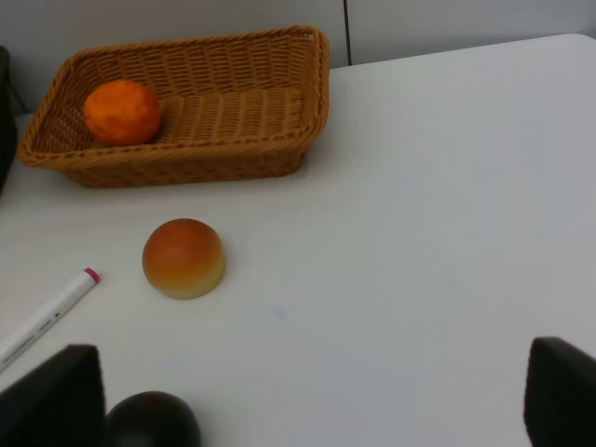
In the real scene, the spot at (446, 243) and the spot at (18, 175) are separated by 0.452 m, point to point.
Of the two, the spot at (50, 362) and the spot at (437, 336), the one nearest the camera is the spot at (50, 362).
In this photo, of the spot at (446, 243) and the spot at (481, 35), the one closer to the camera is the spot at (446, 243).
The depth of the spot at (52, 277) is 0.502 m.
